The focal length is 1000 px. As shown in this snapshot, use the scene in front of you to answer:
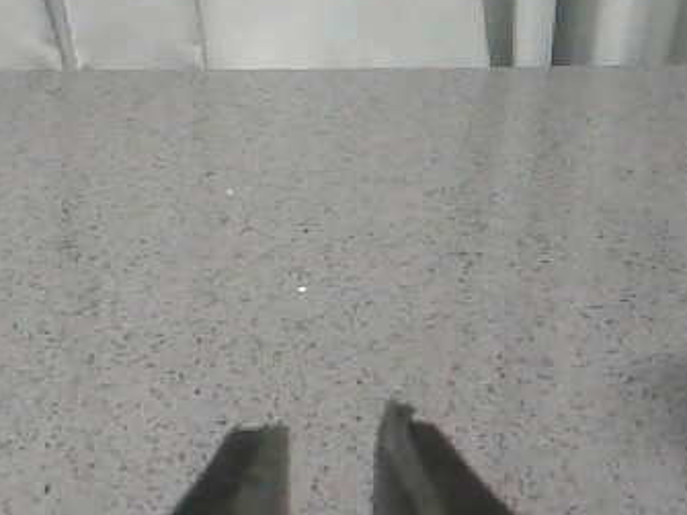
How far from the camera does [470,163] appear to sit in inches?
22.37

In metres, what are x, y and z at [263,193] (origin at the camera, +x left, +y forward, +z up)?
(0.043, 0.537, 0.034)

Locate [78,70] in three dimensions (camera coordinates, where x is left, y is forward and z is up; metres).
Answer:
(0.181, 0.685, 0.127)

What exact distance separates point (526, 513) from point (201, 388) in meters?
0.134

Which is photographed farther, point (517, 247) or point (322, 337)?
point (517, 247)

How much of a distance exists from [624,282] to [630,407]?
8.9 cm

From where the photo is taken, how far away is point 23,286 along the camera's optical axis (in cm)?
46.1

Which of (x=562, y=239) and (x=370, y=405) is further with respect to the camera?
(x=562, y=239)

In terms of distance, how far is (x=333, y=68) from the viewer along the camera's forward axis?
689mm

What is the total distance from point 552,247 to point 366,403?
150mm

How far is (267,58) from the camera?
693mm

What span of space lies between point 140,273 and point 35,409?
0.100 metres

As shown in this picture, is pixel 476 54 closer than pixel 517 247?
No

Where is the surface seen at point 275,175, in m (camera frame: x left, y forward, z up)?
(0.038, 0.556, 0.045)

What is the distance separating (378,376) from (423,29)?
34.2cm

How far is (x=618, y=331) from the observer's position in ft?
1.417

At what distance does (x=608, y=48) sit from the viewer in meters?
0.714

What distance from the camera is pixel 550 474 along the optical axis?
0.359m

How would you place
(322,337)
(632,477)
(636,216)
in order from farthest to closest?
1. (636,216)
2. (322,337)
3. (632,477)

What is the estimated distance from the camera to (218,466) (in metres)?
0.106

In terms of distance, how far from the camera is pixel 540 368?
0.410m

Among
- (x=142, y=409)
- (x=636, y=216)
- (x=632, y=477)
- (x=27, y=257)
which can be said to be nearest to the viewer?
(x=632, y=477)

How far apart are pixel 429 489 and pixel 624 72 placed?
63.0 centimetres
